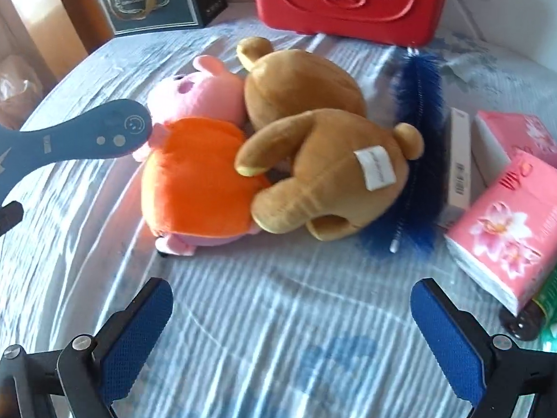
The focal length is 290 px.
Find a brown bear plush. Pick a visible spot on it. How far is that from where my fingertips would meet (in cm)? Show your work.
Where the fingertips would meet: at (294, 275), depth ≈ 12.9 cm
Brown bear plush: at (348, 161), depth ≈ 16.1 cm
Ahead = object depth - fingertip depth = 16.1 - 12.9 = 3.2 cm
Right of the fingertips ≈ 3.1 cm
Down from the fingertips ≈ -5.6 cm
Distance = sqrt(ahead^2 + right^2 + down^2) = sqrt(3.2^2 + 3.1^2 + (-5.6)^2) = 7.2 cm
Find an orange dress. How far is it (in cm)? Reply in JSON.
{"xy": [194, 191], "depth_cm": 19.4}
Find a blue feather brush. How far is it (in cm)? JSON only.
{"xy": [411, 217], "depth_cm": 22.3}
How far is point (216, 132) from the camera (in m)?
0.222
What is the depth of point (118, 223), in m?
0.263
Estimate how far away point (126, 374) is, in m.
0.066
